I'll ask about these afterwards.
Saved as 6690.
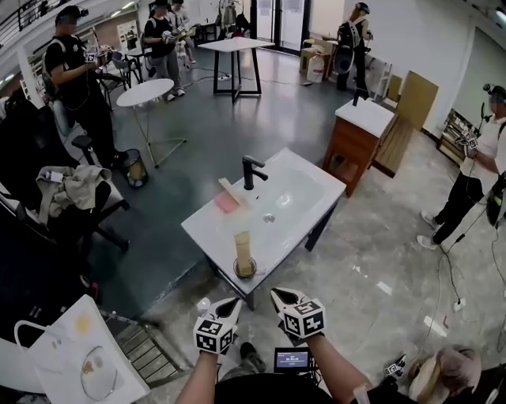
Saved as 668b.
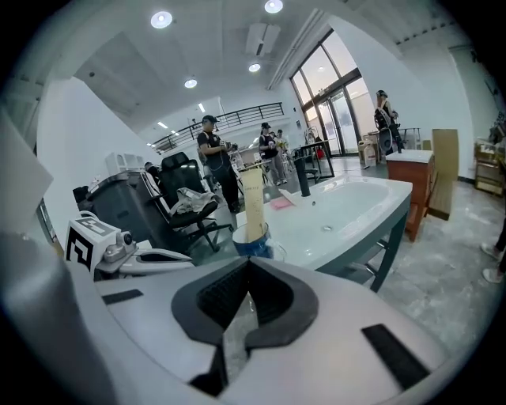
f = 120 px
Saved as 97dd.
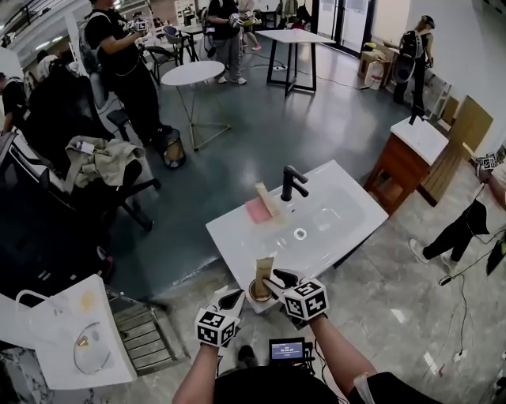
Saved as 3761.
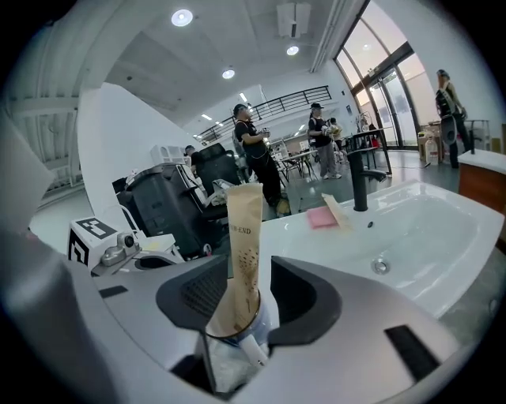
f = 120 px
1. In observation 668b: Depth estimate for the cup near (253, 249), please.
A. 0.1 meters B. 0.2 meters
B. 0.2 meters
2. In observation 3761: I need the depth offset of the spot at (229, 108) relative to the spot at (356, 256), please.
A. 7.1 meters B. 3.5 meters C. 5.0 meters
C. 5.0 meters
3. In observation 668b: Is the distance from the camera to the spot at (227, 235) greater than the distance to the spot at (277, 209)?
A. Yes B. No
A. Yes
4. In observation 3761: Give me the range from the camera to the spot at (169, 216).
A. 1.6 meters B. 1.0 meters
B. 1.0 meters
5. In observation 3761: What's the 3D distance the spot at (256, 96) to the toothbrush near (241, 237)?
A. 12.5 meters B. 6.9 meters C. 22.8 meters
B. 6.9 meters
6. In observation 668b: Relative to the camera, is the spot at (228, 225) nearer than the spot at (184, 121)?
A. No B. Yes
B. Yes
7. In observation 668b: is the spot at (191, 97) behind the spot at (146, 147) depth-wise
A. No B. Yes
B. Yes
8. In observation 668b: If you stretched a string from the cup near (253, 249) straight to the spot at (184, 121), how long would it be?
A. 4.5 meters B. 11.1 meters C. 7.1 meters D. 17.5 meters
C. 7.1 meters
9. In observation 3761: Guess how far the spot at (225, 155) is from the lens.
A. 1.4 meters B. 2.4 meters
A. 1.4 meters
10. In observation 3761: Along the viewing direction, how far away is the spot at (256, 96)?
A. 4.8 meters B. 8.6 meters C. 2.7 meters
A. 4.8 meters
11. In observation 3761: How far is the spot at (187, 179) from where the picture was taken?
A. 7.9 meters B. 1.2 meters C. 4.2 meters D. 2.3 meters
B. 1.2 meters
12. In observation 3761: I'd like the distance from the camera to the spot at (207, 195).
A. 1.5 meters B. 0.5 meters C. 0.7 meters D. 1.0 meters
A. 1.5 meters
